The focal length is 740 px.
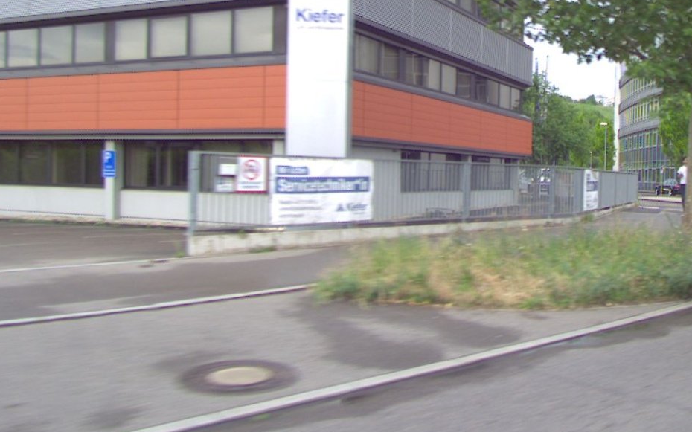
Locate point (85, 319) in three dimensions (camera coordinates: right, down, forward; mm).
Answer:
(-2519, 970, 7763)

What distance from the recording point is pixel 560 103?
43.2m

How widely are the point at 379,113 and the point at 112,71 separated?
8.95 meters

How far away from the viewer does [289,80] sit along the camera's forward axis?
14.7m

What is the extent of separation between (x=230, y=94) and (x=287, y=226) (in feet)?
31.0

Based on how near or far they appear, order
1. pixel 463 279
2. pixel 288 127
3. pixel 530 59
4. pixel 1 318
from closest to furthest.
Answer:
pixel 1 318
pixel 463 279
pixel 288 127
pixel 530 59

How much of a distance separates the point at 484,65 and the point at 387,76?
9232 mm

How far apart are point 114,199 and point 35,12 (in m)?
7.19

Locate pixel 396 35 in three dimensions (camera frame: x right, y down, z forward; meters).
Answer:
(1.93, -6.60, 27.77)

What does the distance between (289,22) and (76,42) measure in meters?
15.5

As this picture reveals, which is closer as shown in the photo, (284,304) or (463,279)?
(284,304)

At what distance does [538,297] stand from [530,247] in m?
2.72

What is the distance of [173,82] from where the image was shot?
2441cm

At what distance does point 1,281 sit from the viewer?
9.71 meters

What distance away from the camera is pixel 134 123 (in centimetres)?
2537

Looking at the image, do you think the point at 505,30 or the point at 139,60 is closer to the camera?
the point at 505,30

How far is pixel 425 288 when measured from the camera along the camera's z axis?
8625 mm

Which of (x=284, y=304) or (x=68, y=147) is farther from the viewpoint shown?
(x=68, y=147)

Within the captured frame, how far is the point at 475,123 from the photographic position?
3395 centimetres

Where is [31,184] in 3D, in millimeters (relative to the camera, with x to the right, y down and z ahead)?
(-11528, -1176, 29425)

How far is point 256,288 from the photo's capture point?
926 centimetres

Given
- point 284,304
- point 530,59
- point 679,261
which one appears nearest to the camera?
point 284,304

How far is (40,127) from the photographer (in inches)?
1094
